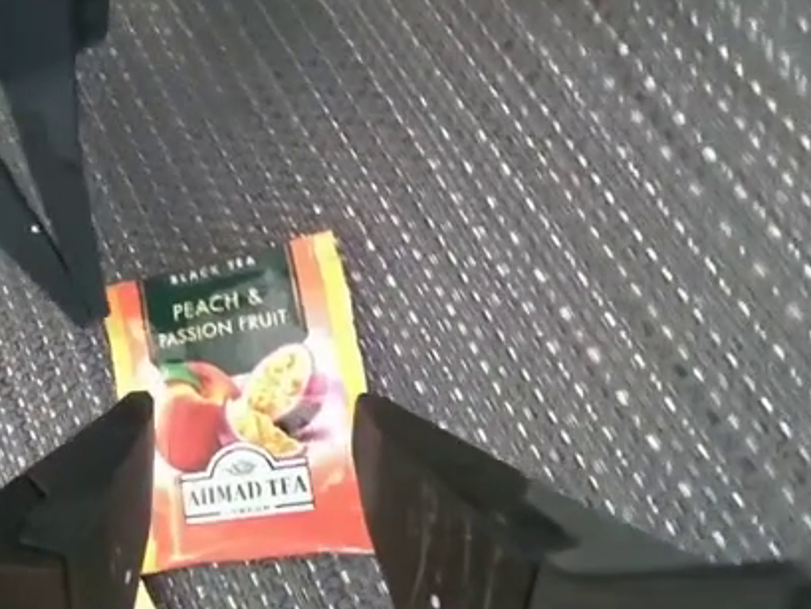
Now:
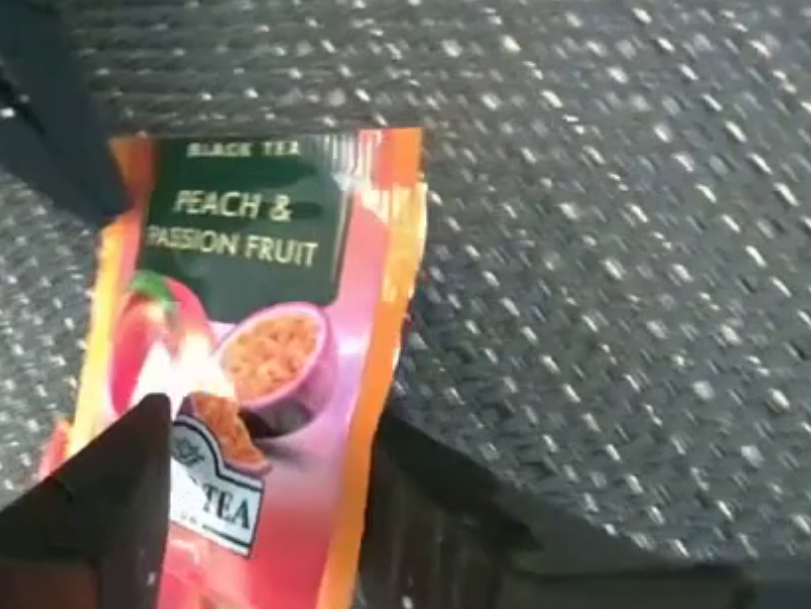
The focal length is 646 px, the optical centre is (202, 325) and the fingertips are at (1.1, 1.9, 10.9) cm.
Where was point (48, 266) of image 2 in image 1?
[68, 376]
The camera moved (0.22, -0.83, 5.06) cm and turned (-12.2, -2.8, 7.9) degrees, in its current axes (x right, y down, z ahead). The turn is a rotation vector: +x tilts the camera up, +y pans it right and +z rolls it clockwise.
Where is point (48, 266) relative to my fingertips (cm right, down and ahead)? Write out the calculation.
Same point in image 1: (68, 376)
Lens distortion: small
Without the rotation = (68, 376) rotated by (12.2, 2.8, -7.9) degrees = (99, 254)
Disparity in x = 99 - 48 = 51 px
Pixels from centre = 99 - 202 = -103 px
Depth = (focal length * move right - pixels from centre * move ahead) / disparity = (646 * 0.22 - (-103) * 5.06) / 51 = (142.12 - (-521.18)) / 51 = 663.3 / 51 = 13.0 cm
Right of the camera = (x - centre x) * depth / focal length = (48 - 202) * 13.0 / 646 = -3.1 cm
Down from the camera = (y - centre y) * depth / focal length = (266 - 325) * 13.0 / 646 = -1.2 cm
From the fingertips = (right, down, depth) - fingertips = (-3.1, -1.2, 13.0) - (1.1, 1.9, 10.9) = (-4.2, -3.1, 2.1) cm
If I closed now, would that point be between the fingertips? no
